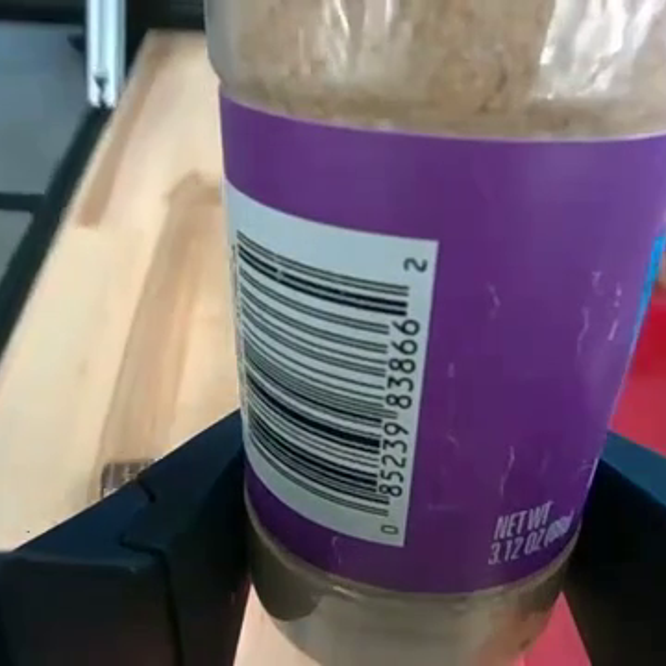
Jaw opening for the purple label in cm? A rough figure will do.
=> 4 centimetres
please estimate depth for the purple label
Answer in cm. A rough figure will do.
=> 5 centimetres
